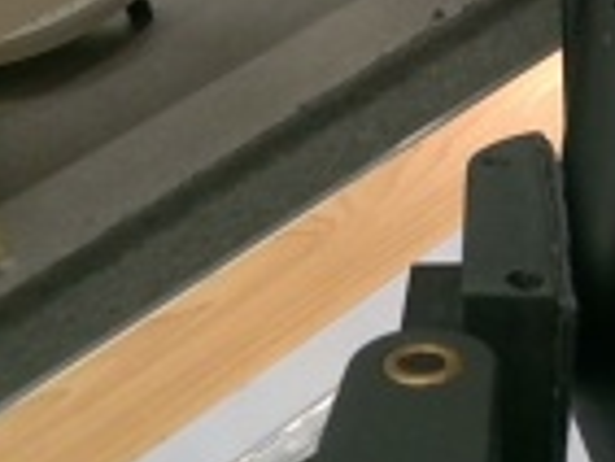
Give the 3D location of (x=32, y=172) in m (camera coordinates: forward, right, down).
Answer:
(1.760, -0.461, -0.106)

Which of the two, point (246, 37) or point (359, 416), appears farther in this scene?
point (246, 37)

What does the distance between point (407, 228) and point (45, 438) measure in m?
0.213

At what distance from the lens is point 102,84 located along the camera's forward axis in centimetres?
188.6

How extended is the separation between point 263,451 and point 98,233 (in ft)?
3.914

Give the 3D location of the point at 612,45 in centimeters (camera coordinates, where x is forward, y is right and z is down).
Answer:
(11.1, 3.7, -2.3)

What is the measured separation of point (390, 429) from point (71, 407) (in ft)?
1.595

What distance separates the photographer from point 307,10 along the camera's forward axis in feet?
6.127

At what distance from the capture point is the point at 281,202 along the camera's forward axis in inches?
59.81

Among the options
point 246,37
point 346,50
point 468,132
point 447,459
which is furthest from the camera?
point 246,37

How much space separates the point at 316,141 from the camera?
159.0 cm

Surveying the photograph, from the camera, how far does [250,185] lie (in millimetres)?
1567

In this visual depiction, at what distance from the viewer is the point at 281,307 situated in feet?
1.733

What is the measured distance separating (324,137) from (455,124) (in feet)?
3.325

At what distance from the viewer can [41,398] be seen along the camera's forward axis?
53.9 cm

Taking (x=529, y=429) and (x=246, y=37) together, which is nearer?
(x=529, y=429)

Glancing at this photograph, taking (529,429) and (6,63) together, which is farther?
(6,63)

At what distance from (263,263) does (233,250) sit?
92.6 cm

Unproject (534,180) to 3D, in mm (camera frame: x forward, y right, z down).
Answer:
(96, 24, -5)

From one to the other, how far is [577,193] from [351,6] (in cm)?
178.5

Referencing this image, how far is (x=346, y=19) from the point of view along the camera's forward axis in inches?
71.09

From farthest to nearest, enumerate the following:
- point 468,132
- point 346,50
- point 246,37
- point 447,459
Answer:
point 246,37, point 346,50, point 468,132, point 447,459

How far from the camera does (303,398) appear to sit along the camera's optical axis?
0.461 m
